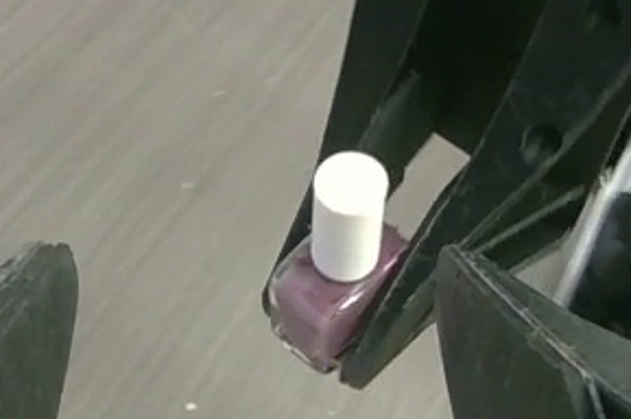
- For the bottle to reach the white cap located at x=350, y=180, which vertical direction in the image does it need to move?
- Up
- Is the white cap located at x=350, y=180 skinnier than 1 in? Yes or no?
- Yes
